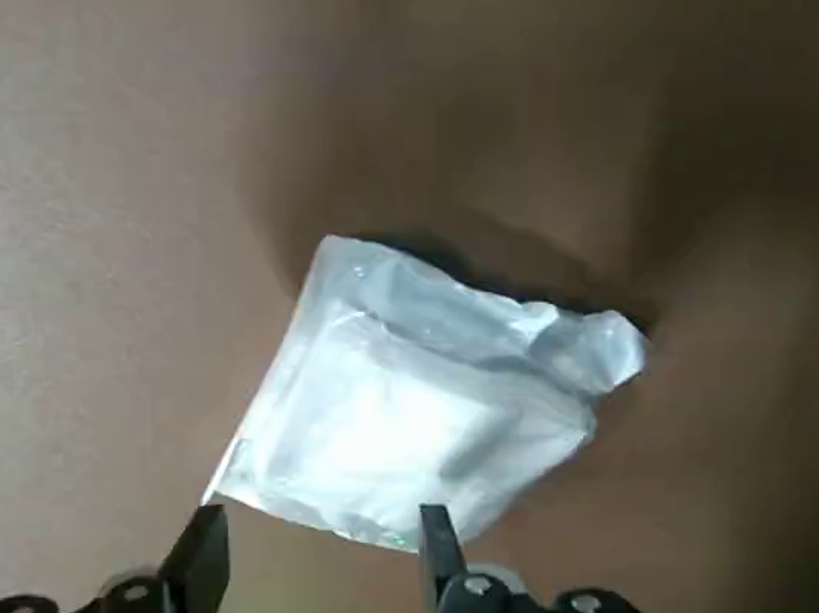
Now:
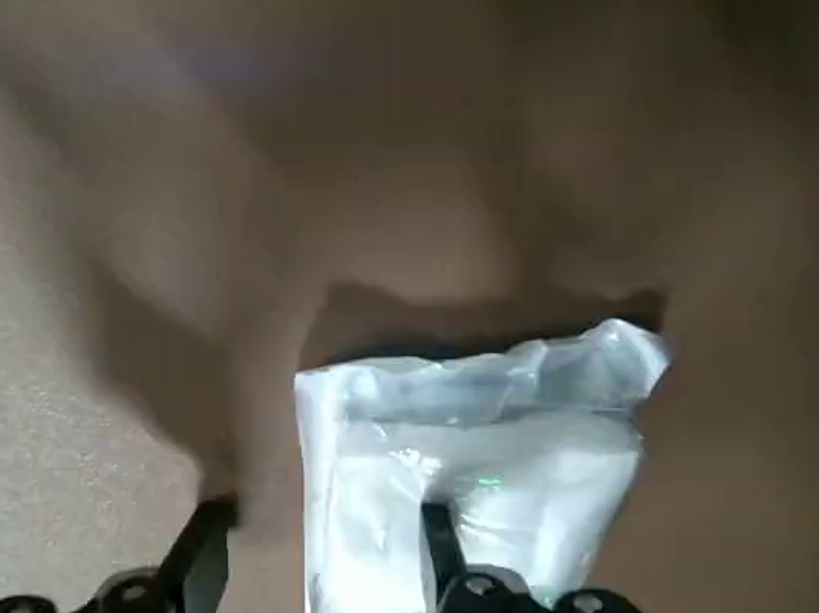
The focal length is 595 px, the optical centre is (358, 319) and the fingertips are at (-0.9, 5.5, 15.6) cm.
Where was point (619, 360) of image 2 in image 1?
[604, 348]
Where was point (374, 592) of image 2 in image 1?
[297, 479]
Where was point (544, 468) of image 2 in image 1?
[501, 419]
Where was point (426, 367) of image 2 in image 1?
[446, 283]
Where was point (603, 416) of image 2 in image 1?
[570, 393]
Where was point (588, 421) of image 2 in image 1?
[556, 392]
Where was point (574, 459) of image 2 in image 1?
[532, 420]
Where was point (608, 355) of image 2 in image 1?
[598, 341]
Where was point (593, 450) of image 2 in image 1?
[551, 417]
